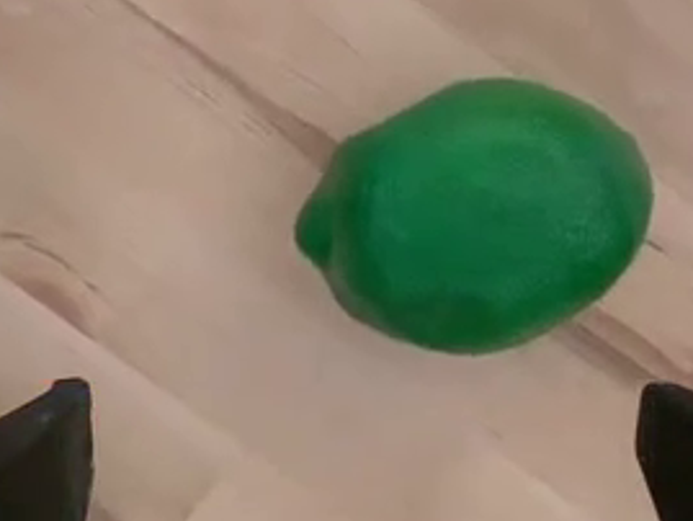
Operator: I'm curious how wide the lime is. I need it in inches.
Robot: 3.2in, roughly.
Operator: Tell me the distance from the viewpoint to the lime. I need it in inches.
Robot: It's 7.5in away.
